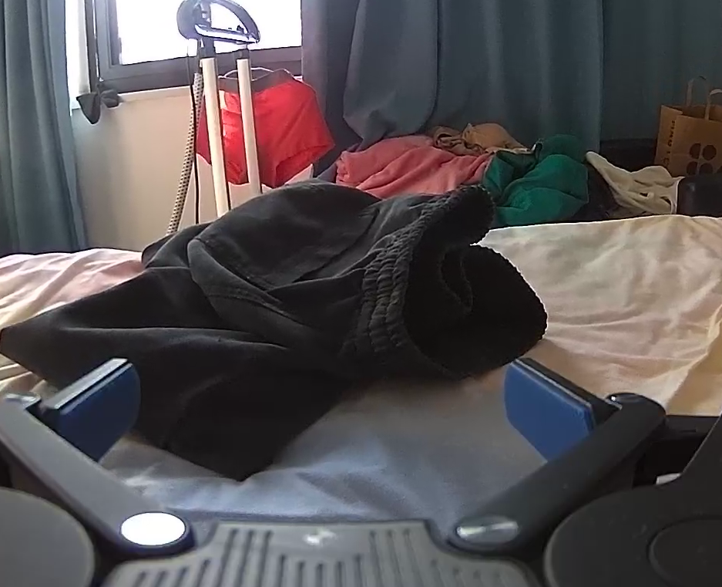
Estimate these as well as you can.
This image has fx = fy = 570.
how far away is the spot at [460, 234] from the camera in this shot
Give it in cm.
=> 47.9 centimeters
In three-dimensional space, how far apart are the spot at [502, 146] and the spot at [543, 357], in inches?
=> 47.3 inches
